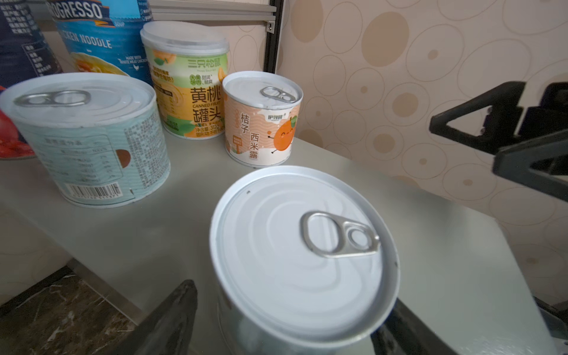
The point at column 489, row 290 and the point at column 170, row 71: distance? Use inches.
Approximately 11.6in.
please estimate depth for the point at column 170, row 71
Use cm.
Approximately 17.2cm.
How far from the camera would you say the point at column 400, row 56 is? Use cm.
Approximately 48.3cm.
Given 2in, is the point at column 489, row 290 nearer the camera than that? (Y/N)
N.
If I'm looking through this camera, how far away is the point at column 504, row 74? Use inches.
Approximately 15.8in.
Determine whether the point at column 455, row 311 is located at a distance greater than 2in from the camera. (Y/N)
Y.
